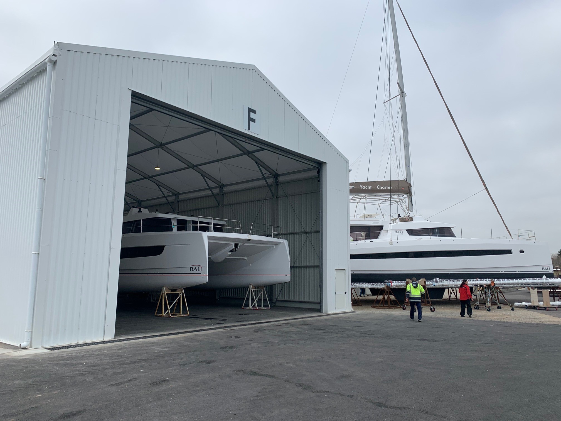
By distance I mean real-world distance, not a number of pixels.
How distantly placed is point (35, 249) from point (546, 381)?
26.5ft

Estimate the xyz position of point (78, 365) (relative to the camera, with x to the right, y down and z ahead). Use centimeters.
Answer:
(-293, 225, 573)

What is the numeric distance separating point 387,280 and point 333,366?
13785 mm

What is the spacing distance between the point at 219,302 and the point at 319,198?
708 cm

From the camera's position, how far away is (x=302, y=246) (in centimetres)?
1642

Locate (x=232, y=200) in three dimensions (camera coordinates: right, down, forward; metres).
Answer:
(-2.36, -0.49, 19.41)

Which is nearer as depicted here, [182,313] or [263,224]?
[182,313]

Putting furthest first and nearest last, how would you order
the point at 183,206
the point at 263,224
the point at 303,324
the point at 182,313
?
the point at 183,206, the point at 263,224, the point at 182,313, the point at 303,324

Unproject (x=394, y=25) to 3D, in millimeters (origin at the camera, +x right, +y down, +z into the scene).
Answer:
(6326, -10275, 21938)

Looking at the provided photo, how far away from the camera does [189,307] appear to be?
16281 mm

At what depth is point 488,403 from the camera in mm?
4160

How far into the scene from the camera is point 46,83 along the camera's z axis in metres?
7.48

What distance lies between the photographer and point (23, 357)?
20.4ft

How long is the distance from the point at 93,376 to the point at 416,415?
402 centimetres

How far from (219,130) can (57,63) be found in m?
4.42

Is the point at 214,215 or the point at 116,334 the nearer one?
the point at 116,334

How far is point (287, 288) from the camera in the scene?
656 inches

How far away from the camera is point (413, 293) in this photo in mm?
11719

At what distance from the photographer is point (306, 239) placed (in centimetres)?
1627

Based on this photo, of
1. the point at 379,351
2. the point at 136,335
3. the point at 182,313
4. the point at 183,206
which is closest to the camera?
the point at 379,351

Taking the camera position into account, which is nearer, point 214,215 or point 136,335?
point 136,335

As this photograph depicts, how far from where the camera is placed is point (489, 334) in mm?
9234

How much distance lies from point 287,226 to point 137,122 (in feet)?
24.6
